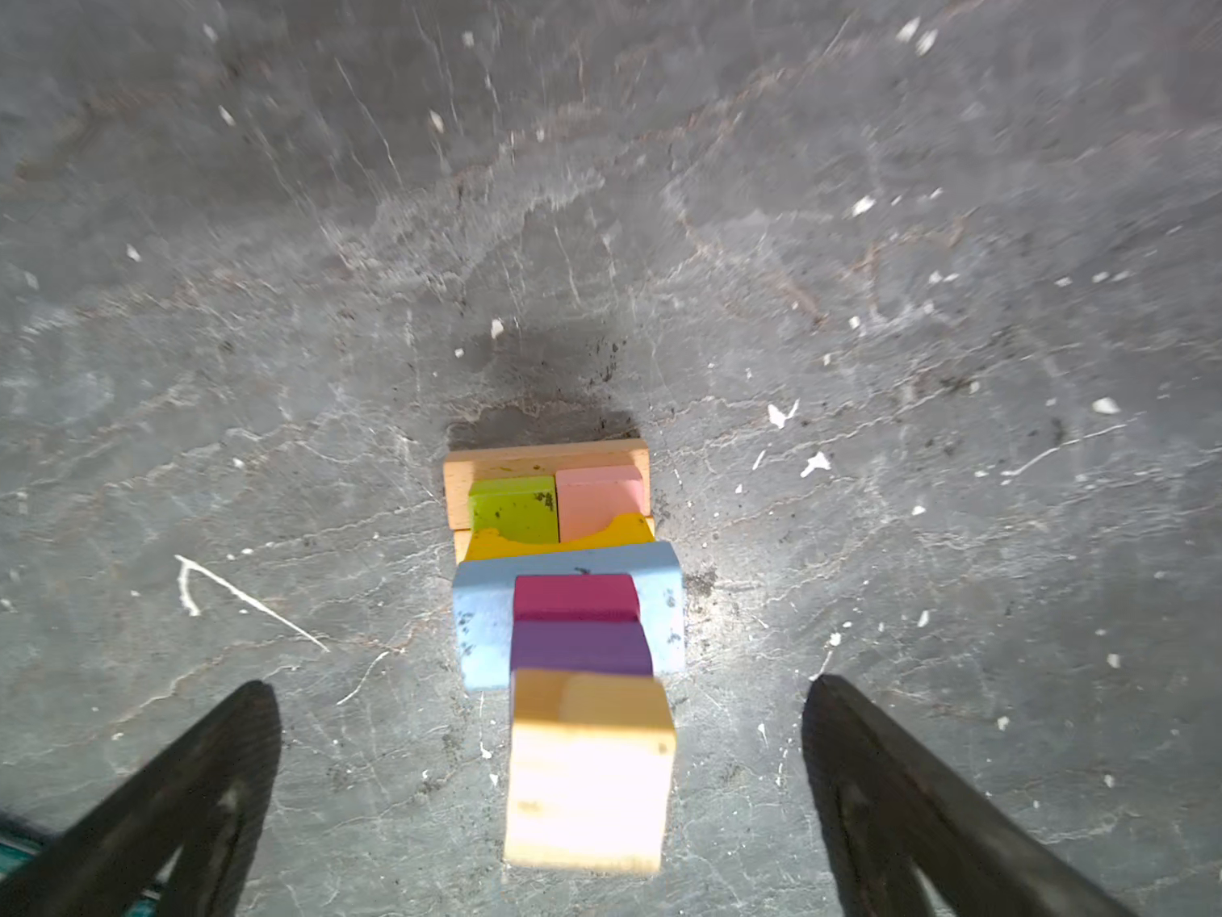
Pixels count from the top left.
- To make the purple block at [567, 646] as far from the camera as the pink block at [604, 491], which way would the purple block at [567, 646] need to move, toward the camera or away from the camera?
- Away from the camera.
- Which of the yellow block at [594, 740] or the pink block at [604, 491] could a straight wire from the camera reach using the shorter length?
- The yellow block.
- If the image is revealed gradually from the bottom up, which of the pink block at [604, 491] or the purple block at [567, 646] appears first?
- The purple block.
